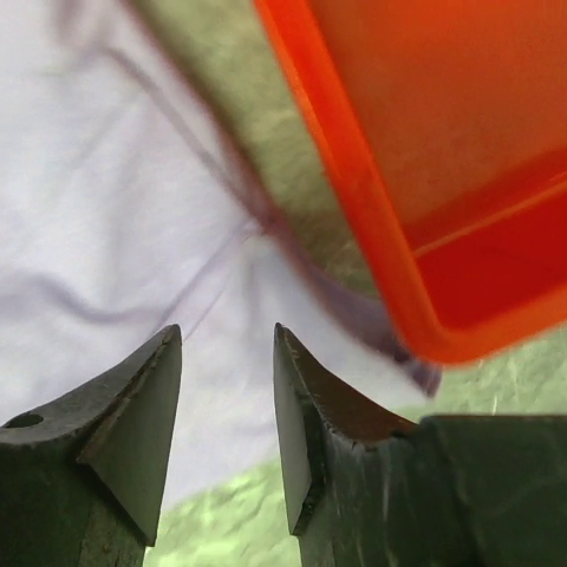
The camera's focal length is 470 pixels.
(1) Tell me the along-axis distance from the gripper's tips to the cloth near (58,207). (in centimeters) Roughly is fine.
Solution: About 8 centimeters.
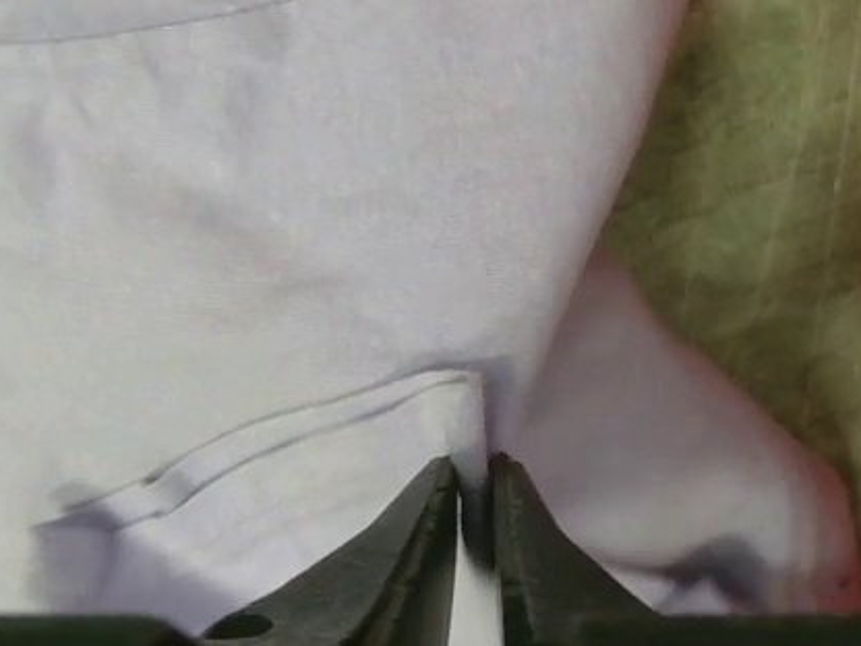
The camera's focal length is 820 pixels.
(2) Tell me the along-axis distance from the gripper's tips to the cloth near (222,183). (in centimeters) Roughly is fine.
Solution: About 8 centimeters.
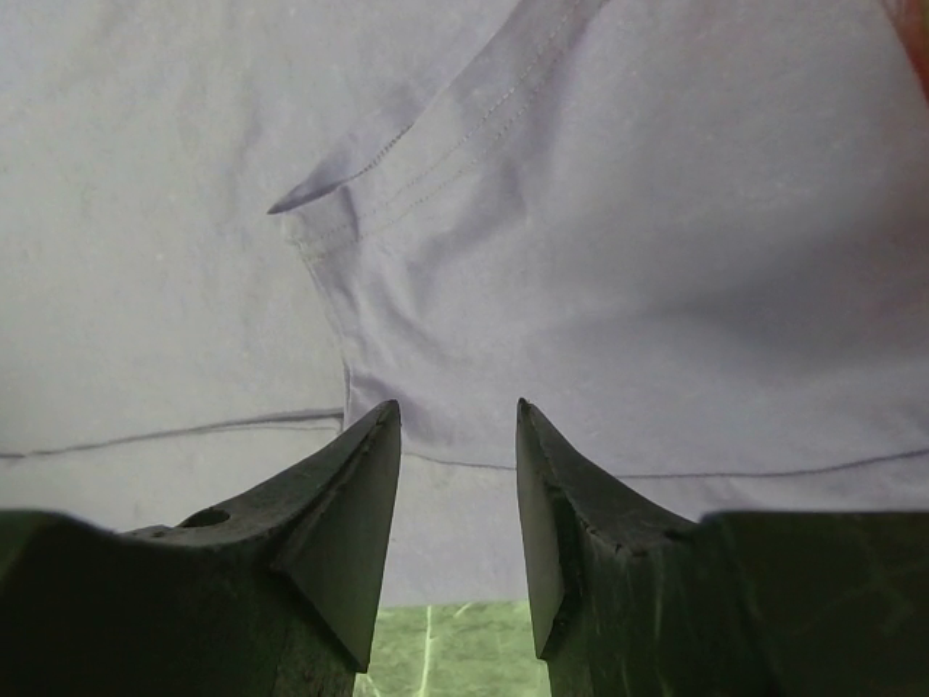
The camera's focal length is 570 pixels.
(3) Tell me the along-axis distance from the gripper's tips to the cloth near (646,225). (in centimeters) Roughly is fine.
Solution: About 6 centimeters.
